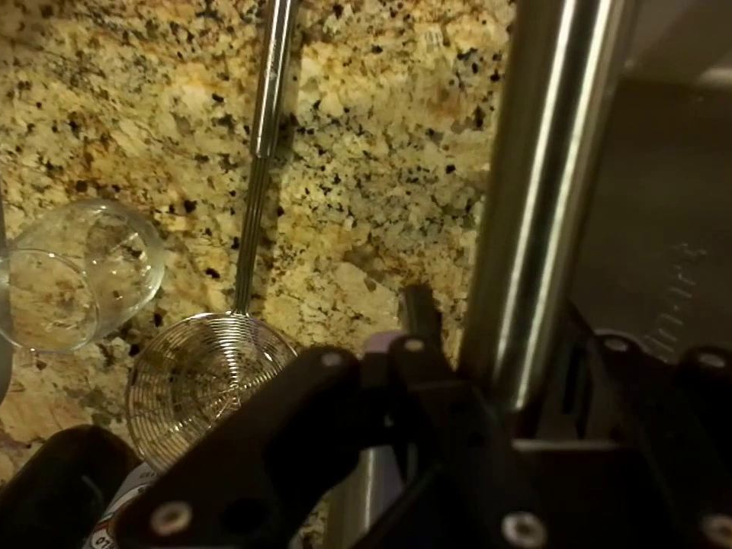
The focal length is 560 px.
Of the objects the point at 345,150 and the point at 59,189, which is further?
the point at 59,189

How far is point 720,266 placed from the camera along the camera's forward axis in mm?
193

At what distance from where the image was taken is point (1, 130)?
0.410 m

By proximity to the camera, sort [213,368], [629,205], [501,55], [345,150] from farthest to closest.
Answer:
[213,368], [345,150], [501,55], [629,205]

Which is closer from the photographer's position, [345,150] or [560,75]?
[560,75]

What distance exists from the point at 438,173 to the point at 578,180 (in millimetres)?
304

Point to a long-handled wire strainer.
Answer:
(211,385)

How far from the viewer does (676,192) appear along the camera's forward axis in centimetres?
19.8

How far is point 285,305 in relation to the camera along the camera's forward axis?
444 mm

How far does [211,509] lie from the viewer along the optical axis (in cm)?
8.0

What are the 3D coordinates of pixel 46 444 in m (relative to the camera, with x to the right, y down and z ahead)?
(-0.264, 0.140, 0.472)

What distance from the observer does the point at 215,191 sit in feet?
1.357

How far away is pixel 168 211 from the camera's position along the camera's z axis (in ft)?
1.386

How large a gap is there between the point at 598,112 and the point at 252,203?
32.4 cm

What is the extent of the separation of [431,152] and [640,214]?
202 mm

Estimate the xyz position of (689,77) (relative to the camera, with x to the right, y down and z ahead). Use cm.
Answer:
(10.9, -6.7, 18.6)

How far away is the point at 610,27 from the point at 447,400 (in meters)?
0.067

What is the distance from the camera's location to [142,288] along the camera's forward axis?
0.420 m
